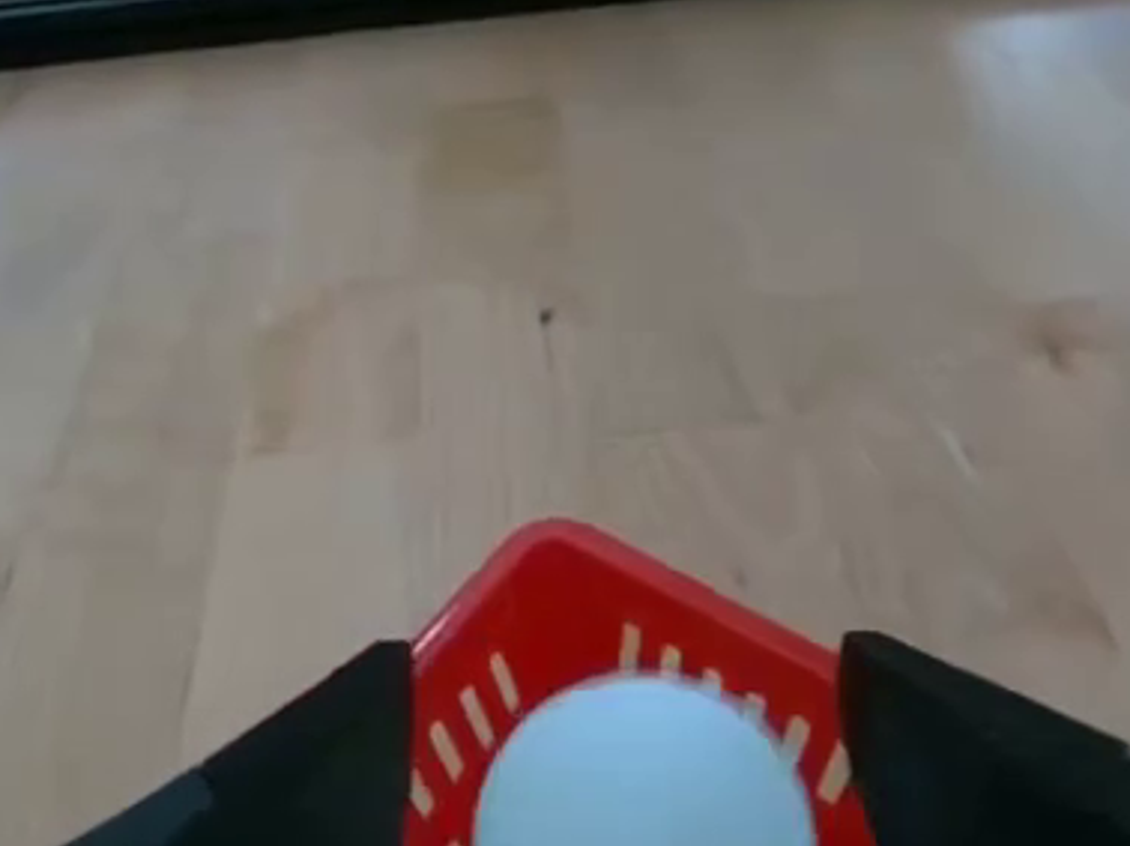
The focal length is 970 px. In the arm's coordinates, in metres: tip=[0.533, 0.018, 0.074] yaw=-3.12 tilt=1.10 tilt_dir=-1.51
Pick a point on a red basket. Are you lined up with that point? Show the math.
Red basket: at (572, 608)
Going straight down, the gripper lands at: (621, 679)
Gap right in the picture ≈ -0.005 m
Gap up in the picture ≈ 0.029 m
Picture right, in the arm's axes = (cos(yaw), sin(yaw)) = (cos(-3.12), sin(-3.12)) = (-1.000, -0.022)
Picture up, in the arm's axes = (-sin(yaw), cos(yaw)) = (0.022, -1.000)
Move = gap right × picture right + gap up × picture up = -0.005 × (-1.000, -0.022) + 0.029 × (0.022, -1.000) = (0.006, -0.029) m
New position = tip + move = (0.533, 0.018) + (0.006, -0.029) = (0.539, -0.011) m
Length of the move = √(0.006² + (-0.029)²) = 0.030 m
Lined up (within 0.02 m)? 0.030 ≥ 0.02, so no
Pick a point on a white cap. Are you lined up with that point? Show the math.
White cap: at (647, 829)
Going straight down, the gripper lands at: (621, 679)
Gap right in the picture ≈ 0.002 m
Gap up in the picture ≈ -0.018 m
Picture right, in the arm's axes = (cos(yaw), sin(yaw)) = (cos(-3.12), sin(-3.12)) = (-1.000, -0.022)
Picture up, in the arm's axes = (-sin(yaw), cos(yaw)) = (0.022, -1.000)
Move = gap right × picture right + gap up × picture up = 0.002 × (-1.000, -0.022) + (-0.018) × (0.022, -1.000) = (-0.002, 0.018) m
New position = tip + move = (0.533, 0.018) + (-0.002, 0.018) = (0.531, 0.036) m
Length of the move = √((-0.002)² + 0.018²) = 0.018 m
Lined up (within 0.02 m)? 0.018 < 0.02, so yes
